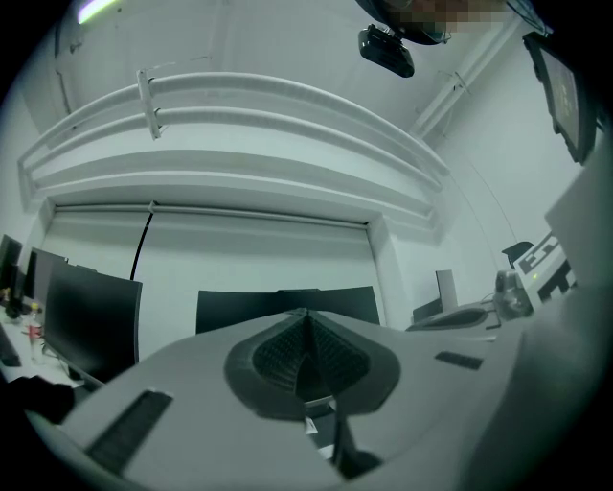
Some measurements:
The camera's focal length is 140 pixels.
Operator: depth of the spot at (211, 318)
Robot: ~286 mm.
Operator: Depth to the spot at (341, 224), please.
Robot: ~1161 mm.
Operator: How far off is the spot at (329, 214) from whoever took this picture?
Robot: ~1095 mm.
Operator: Taking depth into account, what's the distance between the spot at (435, 278) and the spot at (341, 224)?
Robot: ~1052 mm.
Operator: How far away from the viewer does the spot at (435, 278) sit?
Robot: ~1079 mm.
